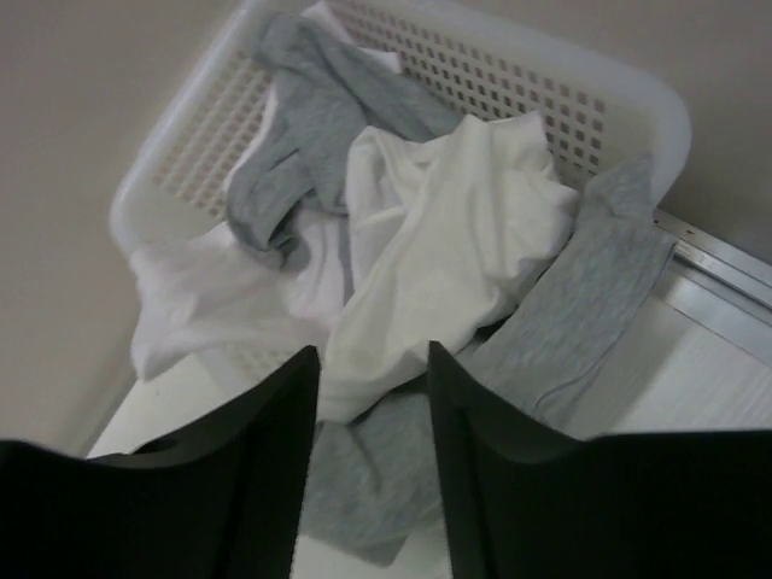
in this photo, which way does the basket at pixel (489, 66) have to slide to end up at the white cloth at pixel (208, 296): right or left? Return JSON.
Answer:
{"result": "left"}
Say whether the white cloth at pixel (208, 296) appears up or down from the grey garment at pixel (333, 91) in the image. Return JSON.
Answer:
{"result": "down"}
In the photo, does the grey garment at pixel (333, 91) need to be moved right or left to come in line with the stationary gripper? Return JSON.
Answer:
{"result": "right"}
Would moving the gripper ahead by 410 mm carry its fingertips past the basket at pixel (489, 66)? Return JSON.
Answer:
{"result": true}
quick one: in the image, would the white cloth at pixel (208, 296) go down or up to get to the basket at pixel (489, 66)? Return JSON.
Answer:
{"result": "up"}
